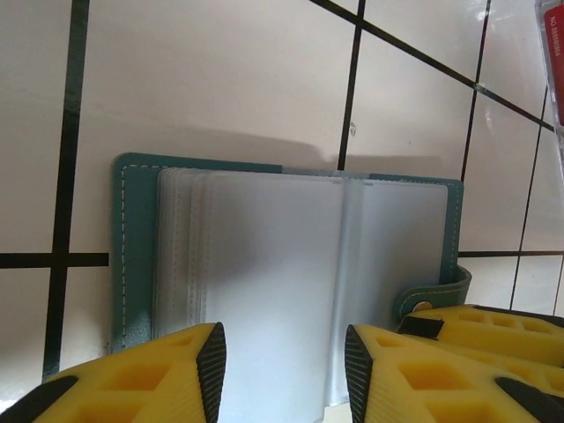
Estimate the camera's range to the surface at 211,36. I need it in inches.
4.3in
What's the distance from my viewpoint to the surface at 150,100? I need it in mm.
102mm
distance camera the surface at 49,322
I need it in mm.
95mm
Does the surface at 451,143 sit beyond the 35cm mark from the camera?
no
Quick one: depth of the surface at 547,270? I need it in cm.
30.4cm
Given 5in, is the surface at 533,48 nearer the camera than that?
no
